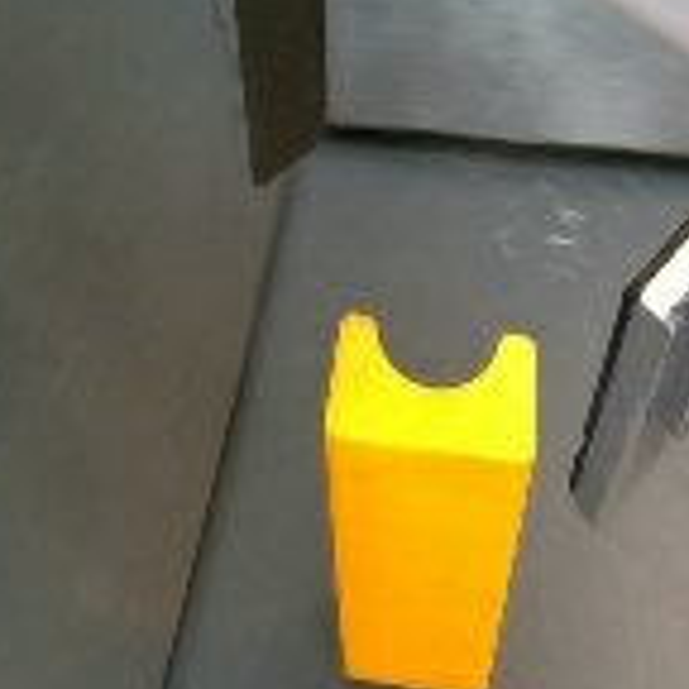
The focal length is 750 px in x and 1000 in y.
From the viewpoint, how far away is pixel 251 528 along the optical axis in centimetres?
27.5

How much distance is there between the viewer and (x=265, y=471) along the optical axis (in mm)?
287

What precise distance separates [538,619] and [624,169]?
19.5 centimetres

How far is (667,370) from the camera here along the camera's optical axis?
102 millimetres

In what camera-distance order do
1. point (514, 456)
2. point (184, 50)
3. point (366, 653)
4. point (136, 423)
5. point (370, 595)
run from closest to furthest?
point (514, 456) → point (370, 595) → point (366, 653) → point (136, 423) → point (184, 50)

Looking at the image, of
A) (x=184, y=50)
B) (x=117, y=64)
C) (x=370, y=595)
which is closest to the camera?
(x=370, y=595)

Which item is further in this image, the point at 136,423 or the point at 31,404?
the point at 136,423

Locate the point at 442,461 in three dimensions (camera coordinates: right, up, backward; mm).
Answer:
(22, -20, -169)

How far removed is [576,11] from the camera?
1.192ft

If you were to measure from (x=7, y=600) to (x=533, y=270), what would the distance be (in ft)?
0.770

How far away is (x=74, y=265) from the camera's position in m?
0.259

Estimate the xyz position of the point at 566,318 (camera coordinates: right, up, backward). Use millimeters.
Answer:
(96, 8, -322)

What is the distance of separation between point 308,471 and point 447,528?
0.111m

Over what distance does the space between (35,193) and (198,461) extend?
0.087 metres

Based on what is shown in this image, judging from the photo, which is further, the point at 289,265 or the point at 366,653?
the point at 289,265

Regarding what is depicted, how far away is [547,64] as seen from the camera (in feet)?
1.201

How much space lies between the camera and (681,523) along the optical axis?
0.879 feet

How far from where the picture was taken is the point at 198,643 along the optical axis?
25.2 centimetres

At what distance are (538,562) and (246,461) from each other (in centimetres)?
11.3

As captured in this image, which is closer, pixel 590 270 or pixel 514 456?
pixel 514 456

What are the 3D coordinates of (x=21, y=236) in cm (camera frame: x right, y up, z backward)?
(-10.3, 2.5, -24.7)

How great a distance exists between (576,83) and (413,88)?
7.8 centimetres

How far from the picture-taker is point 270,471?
0.287 metres
